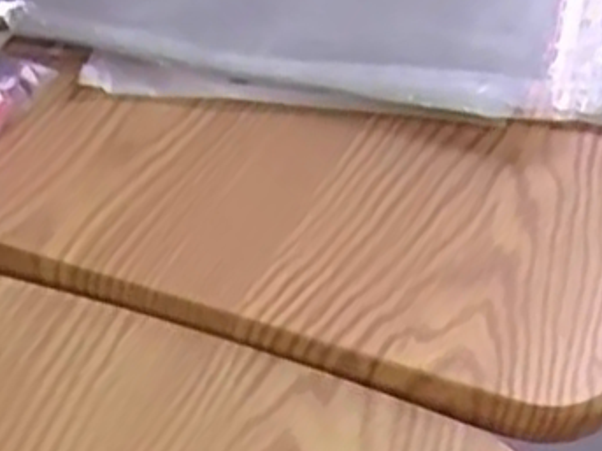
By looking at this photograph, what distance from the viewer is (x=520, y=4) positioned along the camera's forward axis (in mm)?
706

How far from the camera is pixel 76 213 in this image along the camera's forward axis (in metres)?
0.566

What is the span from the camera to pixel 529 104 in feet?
1.987

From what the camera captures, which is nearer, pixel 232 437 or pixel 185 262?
pixel 232 437

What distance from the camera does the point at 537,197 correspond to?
0.583m

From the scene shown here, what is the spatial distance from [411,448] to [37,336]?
168mm

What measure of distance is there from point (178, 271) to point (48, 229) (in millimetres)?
70

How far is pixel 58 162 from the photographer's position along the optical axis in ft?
1.961

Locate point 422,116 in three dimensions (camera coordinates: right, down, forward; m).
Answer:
(0.066, -0.059, 0.630)

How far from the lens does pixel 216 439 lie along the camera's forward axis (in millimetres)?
473

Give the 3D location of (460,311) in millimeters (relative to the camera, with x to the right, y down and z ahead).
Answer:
(71, 38, 516)

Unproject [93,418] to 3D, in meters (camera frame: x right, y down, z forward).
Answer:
(-0.084, 0.079, 0.478)

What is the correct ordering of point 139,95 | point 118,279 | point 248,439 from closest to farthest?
point 248,439, point 118,279, point 139,95

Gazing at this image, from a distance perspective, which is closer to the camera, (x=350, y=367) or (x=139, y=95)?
(x=350, y=367)

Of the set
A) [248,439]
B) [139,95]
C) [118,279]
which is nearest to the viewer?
[248,439]

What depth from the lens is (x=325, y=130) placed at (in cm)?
62.6

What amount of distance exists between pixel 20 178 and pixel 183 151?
3.22 inches

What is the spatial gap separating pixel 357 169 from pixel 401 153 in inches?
1.07

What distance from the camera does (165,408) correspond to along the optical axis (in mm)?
485

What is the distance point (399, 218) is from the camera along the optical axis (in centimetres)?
56.9

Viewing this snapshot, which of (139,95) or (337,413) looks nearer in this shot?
(337,413)

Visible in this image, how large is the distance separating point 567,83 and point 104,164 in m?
0.250

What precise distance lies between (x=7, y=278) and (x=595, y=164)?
303mm
